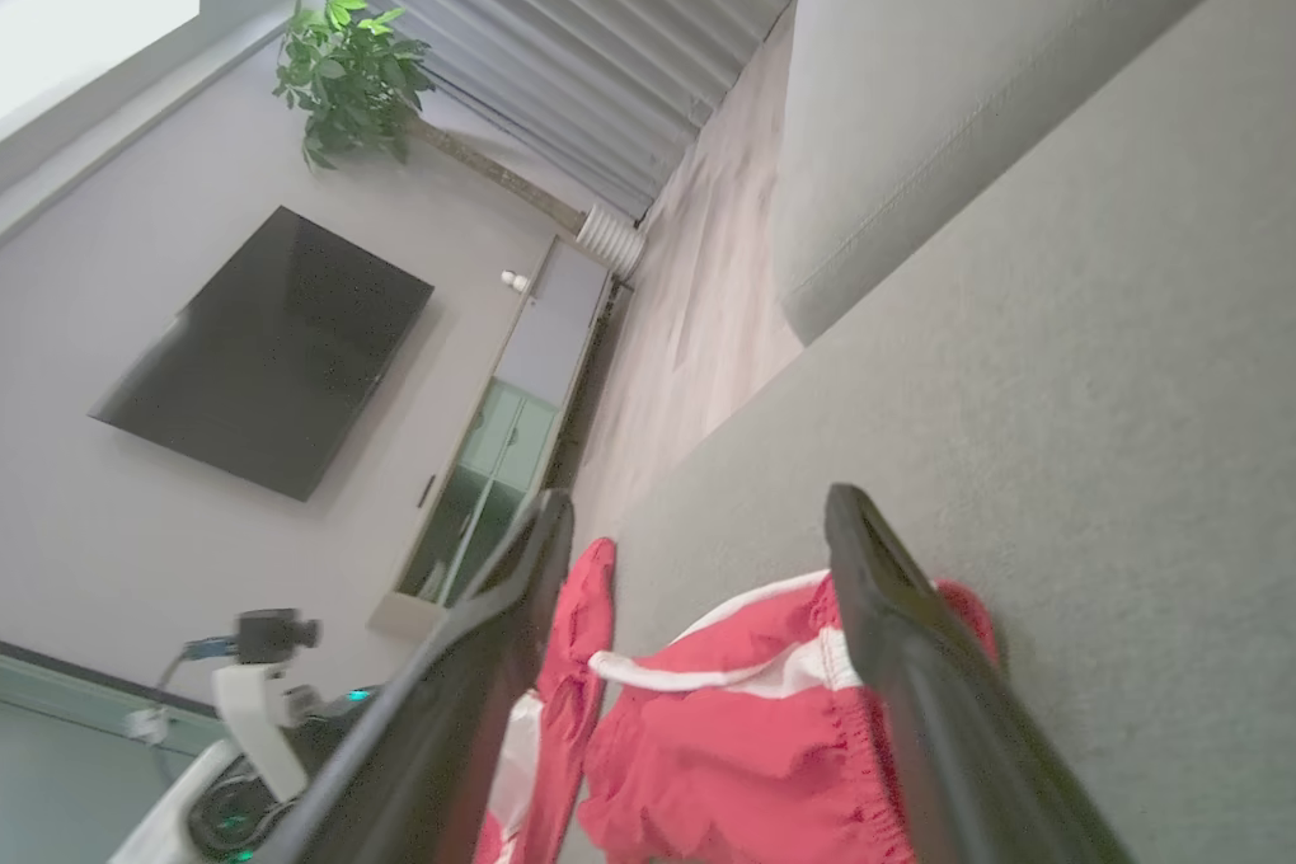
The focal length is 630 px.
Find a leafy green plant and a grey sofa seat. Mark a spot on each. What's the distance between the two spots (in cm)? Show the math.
Leafy green plant: pixel (353, 78), depth ~ 288.4 cm
Grey sofa seat: pixel (958, 42), depth ~ 53.5 cm
Offset across the image ~ 230.4 cm
Depth offset = 288.4 - 53.5 = 234.9 cm
Distance = sqrt(offset across the image**2 + depth offset**2) = sqrt(230.4**2 + 234.9**2) = 329.0 cm
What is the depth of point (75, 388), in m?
2.04
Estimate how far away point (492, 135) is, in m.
3.77
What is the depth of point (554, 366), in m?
2.80
